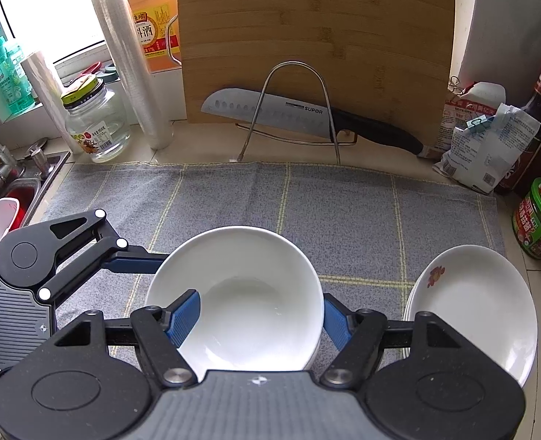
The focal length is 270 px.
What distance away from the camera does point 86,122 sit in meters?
0.356

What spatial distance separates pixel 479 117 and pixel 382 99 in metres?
0.145

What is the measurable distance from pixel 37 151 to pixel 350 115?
59.8 cm

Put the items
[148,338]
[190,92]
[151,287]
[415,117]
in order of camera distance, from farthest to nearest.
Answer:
[190,92], [415,117], [151,287], [148,338]

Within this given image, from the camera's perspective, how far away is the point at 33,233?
11.9 cm

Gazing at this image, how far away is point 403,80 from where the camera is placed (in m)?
0.280

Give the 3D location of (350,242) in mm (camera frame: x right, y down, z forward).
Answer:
(92, 25, 304)

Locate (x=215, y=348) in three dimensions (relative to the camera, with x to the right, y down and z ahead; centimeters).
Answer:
(-3.3, 7.7, 14.9)

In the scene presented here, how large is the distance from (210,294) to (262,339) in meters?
0.044

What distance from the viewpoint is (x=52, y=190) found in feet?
1.330

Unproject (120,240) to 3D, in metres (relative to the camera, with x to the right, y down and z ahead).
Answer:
(-0.097, 0.012, 0.158)

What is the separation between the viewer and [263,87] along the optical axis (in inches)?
11.87

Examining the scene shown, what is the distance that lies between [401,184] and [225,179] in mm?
245

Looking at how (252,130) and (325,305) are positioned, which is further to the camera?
(252,130)

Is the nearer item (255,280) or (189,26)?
(255,280)

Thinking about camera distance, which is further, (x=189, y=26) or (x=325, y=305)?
(x=189, y=26)

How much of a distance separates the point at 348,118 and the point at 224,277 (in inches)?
9.81

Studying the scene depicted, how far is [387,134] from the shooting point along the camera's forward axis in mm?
308

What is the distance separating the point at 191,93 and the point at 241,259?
0.282 m

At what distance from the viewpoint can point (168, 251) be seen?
31.1 cm

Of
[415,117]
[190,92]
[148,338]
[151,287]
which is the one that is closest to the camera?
[148,338]

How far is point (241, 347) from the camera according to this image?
0.150m

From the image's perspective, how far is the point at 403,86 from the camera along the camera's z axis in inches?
11.22
